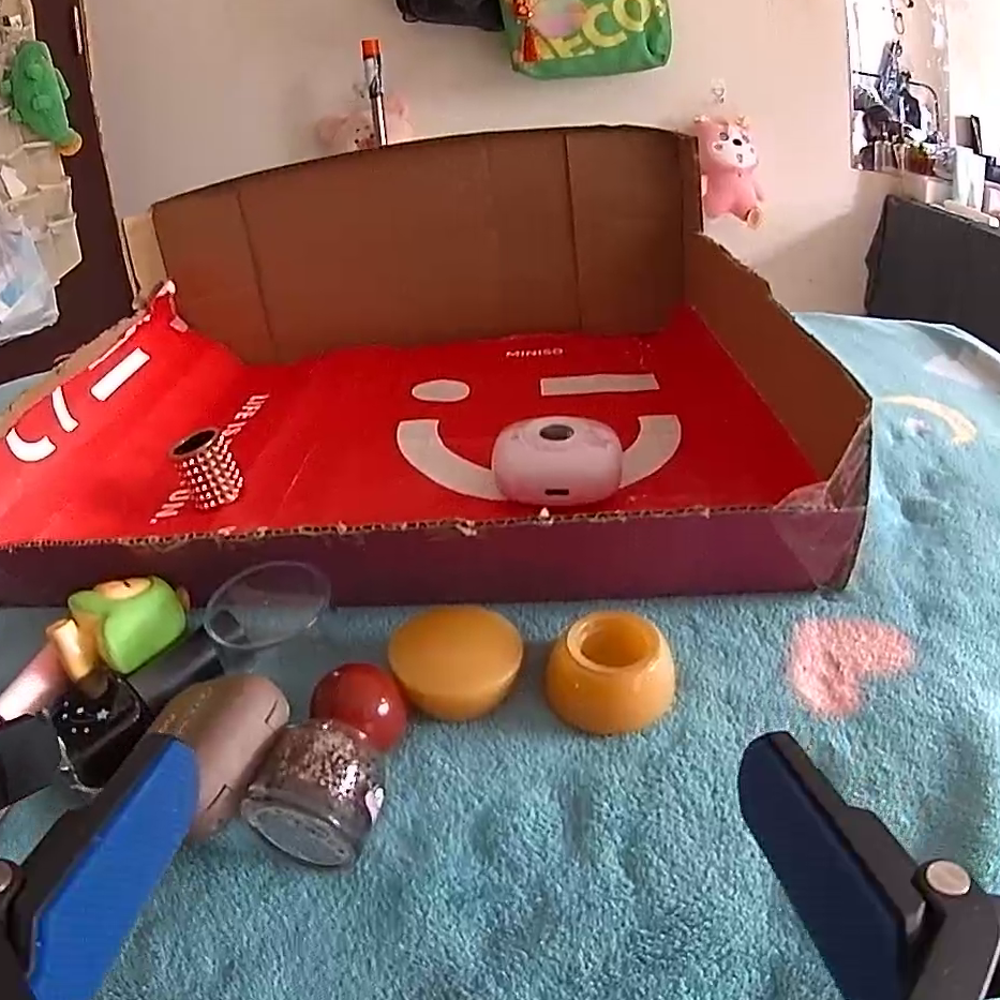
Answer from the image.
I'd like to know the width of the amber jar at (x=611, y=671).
I'd estimate 3.6 cm.

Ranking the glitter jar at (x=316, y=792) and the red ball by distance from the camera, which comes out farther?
The red ball, it's more distant.

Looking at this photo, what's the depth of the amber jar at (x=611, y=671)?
Maybe 16.6 cm.

